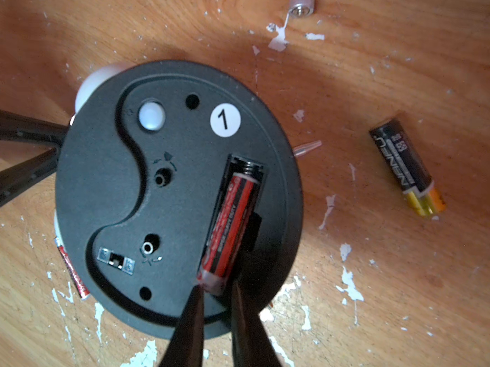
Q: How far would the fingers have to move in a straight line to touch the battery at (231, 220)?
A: 2.9 centimetres away.
